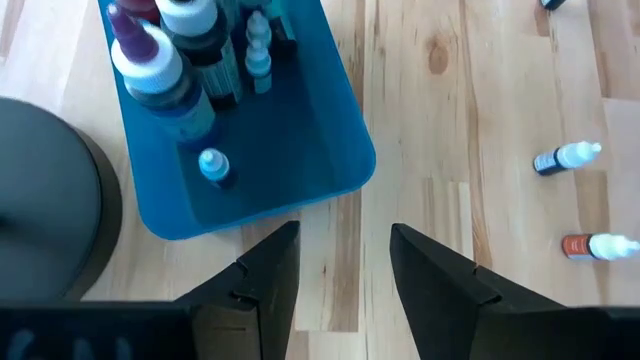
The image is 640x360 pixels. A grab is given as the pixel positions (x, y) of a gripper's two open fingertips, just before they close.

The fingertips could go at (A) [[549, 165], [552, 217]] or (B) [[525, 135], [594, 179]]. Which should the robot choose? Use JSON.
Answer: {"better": "B", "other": "finger_hits_object"}

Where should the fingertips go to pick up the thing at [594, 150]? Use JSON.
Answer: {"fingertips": [[554, 142], [561, 181]]}

